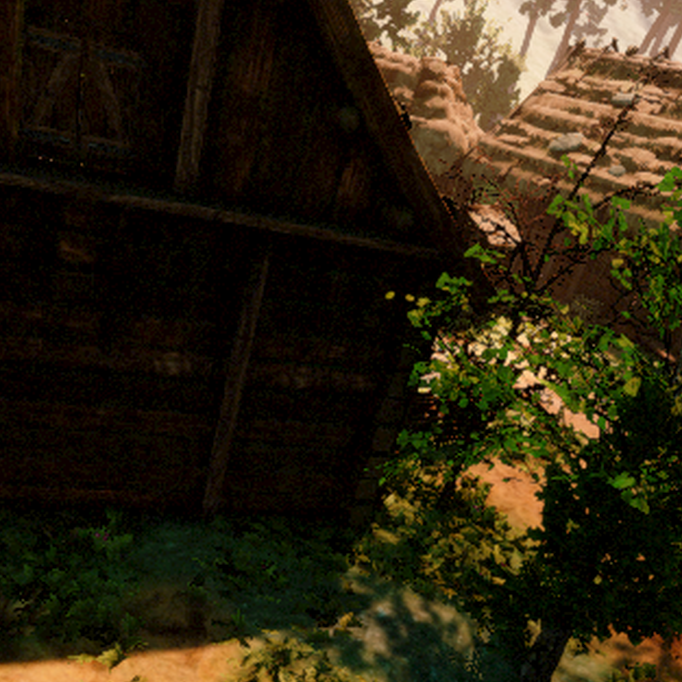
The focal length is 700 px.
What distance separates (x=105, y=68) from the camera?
268 inches

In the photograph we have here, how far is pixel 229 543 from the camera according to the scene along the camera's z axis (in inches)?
317

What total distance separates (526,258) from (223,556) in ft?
17.2

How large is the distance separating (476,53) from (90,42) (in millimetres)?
48484

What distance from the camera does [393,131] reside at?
731 cm

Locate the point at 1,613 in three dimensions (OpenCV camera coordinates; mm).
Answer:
(-2971, 2369, 5507)

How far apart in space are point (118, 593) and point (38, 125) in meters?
4.53

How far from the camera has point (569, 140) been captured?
85.0 feet

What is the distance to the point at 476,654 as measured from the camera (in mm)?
7604

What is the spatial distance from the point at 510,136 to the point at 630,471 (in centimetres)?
2275

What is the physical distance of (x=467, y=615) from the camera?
8.14 metres

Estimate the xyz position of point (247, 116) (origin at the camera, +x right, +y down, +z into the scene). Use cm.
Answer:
(-96, -210, 735)

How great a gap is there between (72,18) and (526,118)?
77.1 feet

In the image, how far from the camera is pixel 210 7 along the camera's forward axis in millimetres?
6786

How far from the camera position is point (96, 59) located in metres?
6.74

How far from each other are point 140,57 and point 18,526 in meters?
4.97

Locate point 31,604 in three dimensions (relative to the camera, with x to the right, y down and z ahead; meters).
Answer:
(-2.89, 2.46, 5.93)

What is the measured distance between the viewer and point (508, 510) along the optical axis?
10812 mm
